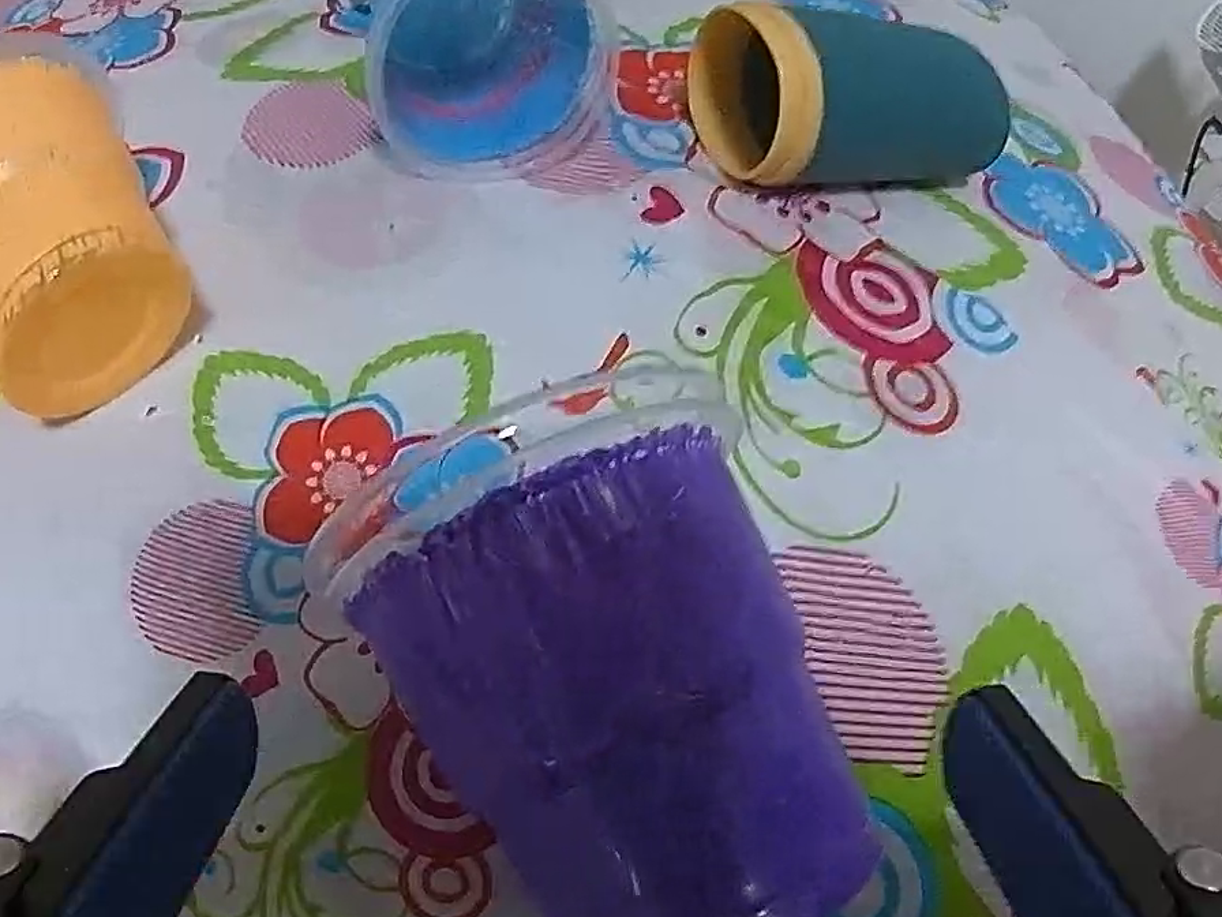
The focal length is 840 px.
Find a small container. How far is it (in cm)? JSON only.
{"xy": [14, 191], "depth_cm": 14.8}
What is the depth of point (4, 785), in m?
0.128
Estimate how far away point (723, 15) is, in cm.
25.6
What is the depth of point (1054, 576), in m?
0.196
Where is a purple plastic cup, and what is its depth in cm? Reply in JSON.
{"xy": [559, 580], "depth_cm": 10.4}
